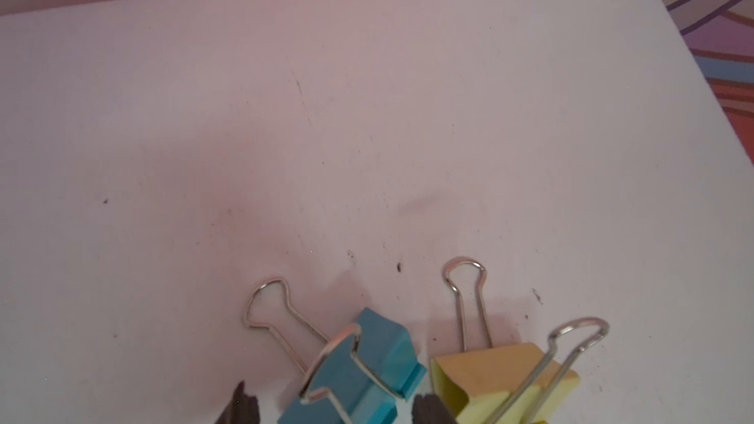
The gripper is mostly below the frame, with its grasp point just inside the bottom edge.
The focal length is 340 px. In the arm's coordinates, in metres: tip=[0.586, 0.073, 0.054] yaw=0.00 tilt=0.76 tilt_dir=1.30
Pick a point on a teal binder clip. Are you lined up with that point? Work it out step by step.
Teal binder clip: pixel (347, 408)
Going straight down, the gripper lands at: (333, 403)
Gap right in the image ≈ 0.005 m
Gap up in the image ≈ -0.002 m
Image right, in the arm's axes = (cos(yaw), sin(yaw)) = (cos(0.00), sin(0.00)) = (1.000, 0.000)
Image up, in the arm's axes = (-sin(yaw), cos(yaw)) = (0.000, 1.000)
Move = gap right × image right + gap up × image up = 0.005 × (1.000, 0.000) + (-0.002) × (0.000, 1.000) = (0.005, -0.002) m
New position = tip + move = (0.586, 0.073) + (0.005, -0.002) = (0.591, 0.071) m
Distance to move = √(0.005² + (-0.002)²) = 0.005 m
Lined up (within 0.02 m)? 0.005 < 0.02, so yes
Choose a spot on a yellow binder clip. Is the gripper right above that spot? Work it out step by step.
Yellow binder clip: pixel (501, 387)
Going straight down, the gripper lands at: (333, 403)
Gap right in the image ≈ 0.060 m
Gap up in the image ≈ 0.003 m
Image right, in the arm's axes = (cos(yaw), sin(yaw)) = (cos(0.00), sin(0.00)) = (1.000, 0.000)
Image up, in the arm's axes = (-sin(yaw), cos(yaw)) = (0.000, 1.000)
Move = gap right × image right + gap up × image up = 0.060 × (1.000, 0.000) + 0.003 × (0.000, 1.000) = (0.060, 0.003) m
New position = tip + move = (0.586, 0.073) + (0.060, 0.003) = (0.646, 0.076) m
Distance to move = √(0.060² + 0.003²) = 0.060 m
Lined up (within 0.02 m)? 0.060 ≥ 0.02, so no
